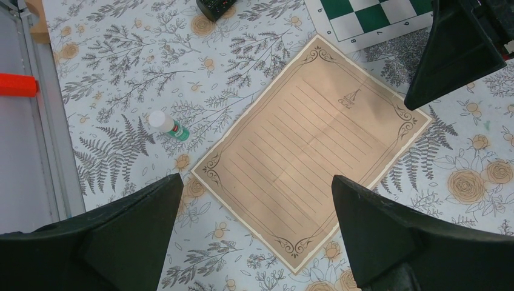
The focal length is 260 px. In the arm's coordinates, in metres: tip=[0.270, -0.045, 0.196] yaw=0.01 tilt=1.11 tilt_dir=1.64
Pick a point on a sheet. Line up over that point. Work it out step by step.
Sheet: at (327, 125)
Going straight down, the gripper lands at: (275, 197)
Offset right in the picture ≈ 0.069 m
Offset up in the picture ≈ 0.090 m
Picture right, in the arm's axes = (cos(yaw), sin(yaw)) = (cos(0.01), sin(0.01)) = (1.000, 0.010)
Picture up, in the arm's axes = (-sin(yaw), cos(yaw)) = (-0.010, 1.000)
Move = offset right · picture right + offset up · picture up = 0.069 · (1.000, 0.010) + 0.090 · (-0.010, 1.000) = (0.068, 0.091) m
Goal = tip + move = (0.270, -0.045) + (0.068, 0.091) = (0.338, 0.046) m
Distance to move = √(0.068² + 0.091²) = 0.114 m
Lined up before moving (within 0.02 m)? 0.114 ≥ 0.02, so no
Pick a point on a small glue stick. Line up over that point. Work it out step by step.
Small glue stick: at (161, 121)
Going straight down, the gripper lands at: (275, 197)
Offset right in the picture ≈ -0.115 m
Offset up in the picture ≈ 0.077 m
Picture right, in the arm's axes = (cos(yaw), sin(yaw)) = (cos(0.01), sin(0.01)) = (1.000, 0.010)
Picture up, in the arm's axes = (-sin(yaw), cos(yaw)) = (-0.010, 1.000)
Move = offset right · picture right + offset up · picture up = -0.115 · (1.000, 0.010) + 0.077 · (-0.010, 1.000) = (-0.116, 0.076) m
Goal = tip + move = (0.270, -0.045) + (-0.116, 0.076) = (0.154, 0.031) m
Distance to move = √((-0.116)² + 0.076²) = 0.139 m
Lined up before moving (within 0.02 m)? 0.139 ≥ 0.02, so no
